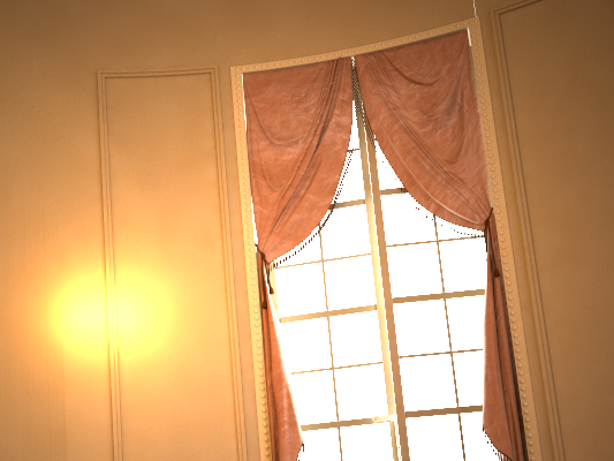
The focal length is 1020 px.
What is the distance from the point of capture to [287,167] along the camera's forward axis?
5754mm

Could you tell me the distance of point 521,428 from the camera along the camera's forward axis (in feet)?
16.9

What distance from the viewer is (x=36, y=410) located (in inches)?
205

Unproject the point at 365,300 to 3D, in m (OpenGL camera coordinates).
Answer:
(0.33, -0.39, -5.72)

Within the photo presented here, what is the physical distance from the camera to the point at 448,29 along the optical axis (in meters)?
5.77

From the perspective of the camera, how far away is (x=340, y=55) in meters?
5.93

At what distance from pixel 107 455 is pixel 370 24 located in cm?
282

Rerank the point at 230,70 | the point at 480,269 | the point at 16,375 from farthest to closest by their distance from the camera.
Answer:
the point at 230,70, the point at 480,269, the point at 16,375

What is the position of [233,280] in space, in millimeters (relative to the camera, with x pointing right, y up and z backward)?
(-406, -276, -5592)

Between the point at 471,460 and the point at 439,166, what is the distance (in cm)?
158

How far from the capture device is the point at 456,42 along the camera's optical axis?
5765 millimetres

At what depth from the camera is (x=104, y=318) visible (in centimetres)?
547

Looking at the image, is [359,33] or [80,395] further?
[359,33]

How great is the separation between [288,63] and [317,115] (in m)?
0.37

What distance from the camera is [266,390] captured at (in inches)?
214

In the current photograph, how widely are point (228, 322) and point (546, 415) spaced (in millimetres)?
1730

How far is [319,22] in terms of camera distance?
6.01 meters

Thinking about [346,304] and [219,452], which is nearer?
[219,452]

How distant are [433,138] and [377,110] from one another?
1.19 feet

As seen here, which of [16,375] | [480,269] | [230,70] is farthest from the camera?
[230,70]

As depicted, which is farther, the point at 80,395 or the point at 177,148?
the point at 177,148

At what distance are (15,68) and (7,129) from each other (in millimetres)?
379

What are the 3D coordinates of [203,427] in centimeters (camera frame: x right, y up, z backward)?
(-55, -105, -537)
